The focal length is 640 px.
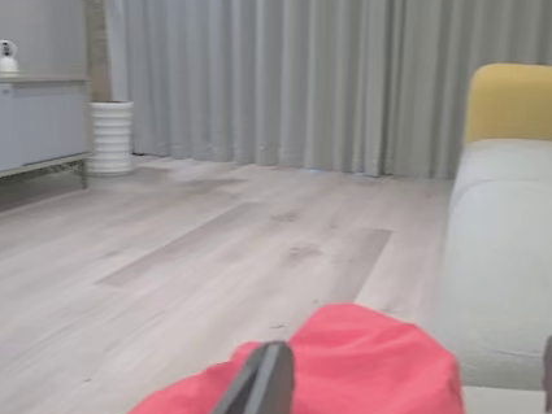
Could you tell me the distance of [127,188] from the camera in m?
3.21

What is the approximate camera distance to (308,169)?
3.96m

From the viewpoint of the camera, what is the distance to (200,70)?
4.08 m

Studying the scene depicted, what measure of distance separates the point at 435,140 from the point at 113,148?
174.0 centimetres

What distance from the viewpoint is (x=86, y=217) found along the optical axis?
2627 millimetres

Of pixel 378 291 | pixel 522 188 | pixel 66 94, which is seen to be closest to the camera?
pixel 522 188

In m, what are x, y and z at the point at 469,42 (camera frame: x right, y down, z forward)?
(1.086, -0.933, 3.607)

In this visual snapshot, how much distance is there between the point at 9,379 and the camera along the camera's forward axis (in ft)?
4.36

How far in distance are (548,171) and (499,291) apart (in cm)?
109.8

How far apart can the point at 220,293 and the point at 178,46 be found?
2604 millimetres

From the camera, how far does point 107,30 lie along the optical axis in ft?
12.60

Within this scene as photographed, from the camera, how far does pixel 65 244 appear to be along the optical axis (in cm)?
226.0

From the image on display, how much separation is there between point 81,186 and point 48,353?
74.49 inches

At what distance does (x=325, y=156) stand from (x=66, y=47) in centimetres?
143.8

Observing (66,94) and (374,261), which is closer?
(374,261)

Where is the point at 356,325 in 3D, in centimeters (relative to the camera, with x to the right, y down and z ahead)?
(4.4, 6.6, 35.3)

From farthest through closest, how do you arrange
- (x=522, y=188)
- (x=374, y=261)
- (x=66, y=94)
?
(x=66, y=94), (x=374, y=261), (x=522, y=188)

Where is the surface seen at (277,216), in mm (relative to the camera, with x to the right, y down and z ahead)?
(12, 42, 2736)

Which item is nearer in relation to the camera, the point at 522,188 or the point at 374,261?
the point at 522,188

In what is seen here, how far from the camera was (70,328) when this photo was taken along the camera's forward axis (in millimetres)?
1570

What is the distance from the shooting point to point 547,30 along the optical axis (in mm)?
3470

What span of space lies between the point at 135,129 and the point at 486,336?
12.401ft
